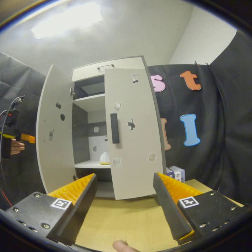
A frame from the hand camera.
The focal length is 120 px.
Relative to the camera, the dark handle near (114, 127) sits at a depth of 502 mm.
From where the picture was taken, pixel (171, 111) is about 957 mm away.
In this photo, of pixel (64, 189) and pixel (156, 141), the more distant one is pixel (156, 141).
